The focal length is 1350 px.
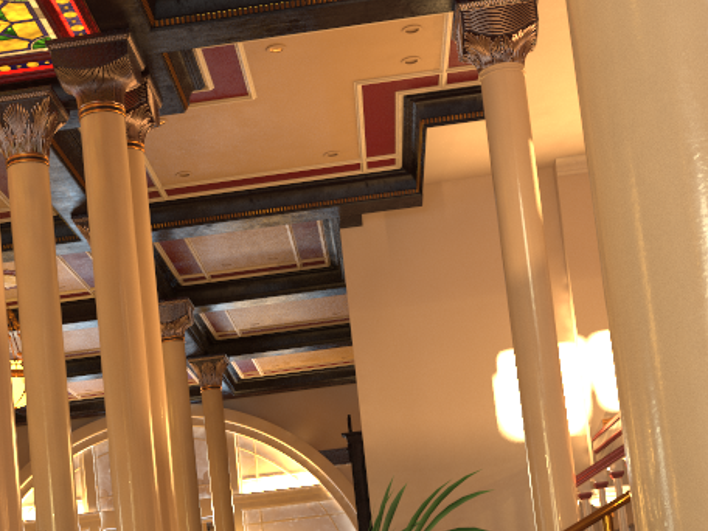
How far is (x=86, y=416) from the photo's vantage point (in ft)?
88.9

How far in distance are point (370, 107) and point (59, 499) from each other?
17.1 ft

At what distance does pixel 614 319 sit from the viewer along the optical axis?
6.51ft

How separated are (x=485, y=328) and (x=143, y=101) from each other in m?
6.20

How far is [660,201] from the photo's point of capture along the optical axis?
6.26ft

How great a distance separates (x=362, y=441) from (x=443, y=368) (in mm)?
1290

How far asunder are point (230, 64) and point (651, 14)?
10.6 meters

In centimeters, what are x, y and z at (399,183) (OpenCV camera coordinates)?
(50, -90, 1576)

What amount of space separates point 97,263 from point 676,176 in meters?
8.91

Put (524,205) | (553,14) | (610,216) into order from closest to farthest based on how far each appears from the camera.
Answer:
(610,216) → (524,205) → (553,14)

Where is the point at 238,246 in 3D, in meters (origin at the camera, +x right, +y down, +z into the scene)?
(-1.52, -0.23, 17.87)

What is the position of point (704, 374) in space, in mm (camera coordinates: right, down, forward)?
(472, 149, 1830)

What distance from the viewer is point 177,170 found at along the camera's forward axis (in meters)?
14.8

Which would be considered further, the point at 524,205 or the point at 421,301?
the point at 421,301

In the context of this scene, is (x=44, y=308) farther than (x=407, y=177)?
No

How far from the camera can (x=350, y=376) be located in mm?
26784

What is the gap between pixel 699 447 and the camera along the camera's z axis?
1.81 metres

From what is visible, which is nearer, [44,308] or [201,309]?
[44,308]

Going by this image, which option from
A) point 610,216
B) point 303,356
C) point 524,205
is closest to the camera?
point 610,216

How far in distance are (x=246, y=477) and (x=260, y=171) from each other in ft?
42.5

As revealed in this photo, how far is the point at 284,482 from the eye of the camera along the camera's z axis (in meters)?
26.9

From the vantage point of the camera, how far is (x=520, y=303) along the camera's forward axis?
1059cm

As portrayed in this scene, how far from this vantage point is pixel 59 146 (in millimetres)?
13106
